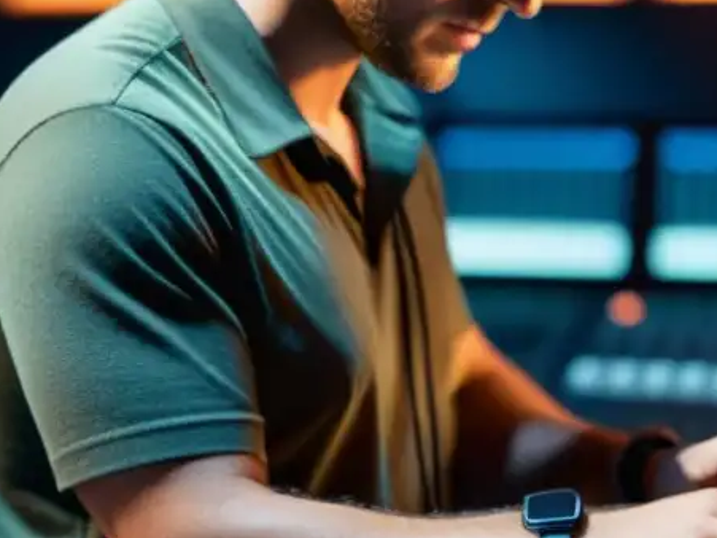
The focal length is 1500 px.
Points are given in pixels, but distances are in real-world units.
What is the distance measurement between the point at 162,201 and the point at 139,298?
2.5 inches

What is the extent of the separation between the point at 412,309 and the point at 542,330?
3.13 ft

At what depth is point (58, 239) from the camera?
0.88 metres

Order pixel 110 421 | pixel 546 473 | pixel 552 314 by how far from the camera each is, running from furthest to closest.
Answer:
pixel 552 314, pixel 546 473, pixel 110 421

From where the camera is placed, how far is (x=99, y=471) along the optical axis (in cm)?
86

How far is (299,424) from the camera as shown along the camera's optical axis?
1.06 meters

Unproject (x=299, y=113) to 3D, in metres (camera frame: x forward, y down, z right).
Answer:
(1.08, -0.11, -0.04)

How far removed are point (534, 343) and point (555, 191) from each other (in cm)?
27

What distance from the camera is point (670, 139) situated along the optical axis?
88.8 inches

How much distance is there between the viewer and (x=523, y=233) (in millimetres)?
2337

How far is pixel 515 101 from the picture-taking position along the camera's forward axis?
8.91ft

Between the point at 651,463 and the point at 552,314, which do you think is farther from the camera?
the point at 552,314

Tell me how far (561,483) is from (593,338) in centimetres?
88

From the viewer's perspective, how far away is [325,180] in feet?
3.75

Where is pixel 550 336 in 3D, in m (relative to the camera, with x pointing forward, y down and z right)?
(2.18, 0.10, 0.28)

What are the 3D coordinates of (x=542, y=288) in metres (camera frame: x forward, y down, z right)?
(2.28, 0.03, 0.28)

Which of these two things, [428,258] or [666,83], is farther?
[666,83]

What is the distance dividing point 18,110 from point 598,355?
1289 millimetres

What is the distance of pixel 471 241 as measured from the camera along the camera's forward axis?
237 centimetres

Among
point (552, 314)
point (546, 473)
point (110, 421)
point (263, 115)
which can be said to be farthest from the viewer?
point (552, 314)

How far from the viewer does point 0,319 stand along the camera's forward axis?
94 cm

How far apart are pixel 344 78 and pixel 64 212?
1.18ft

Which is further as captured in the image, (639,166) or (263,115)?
(639,166)
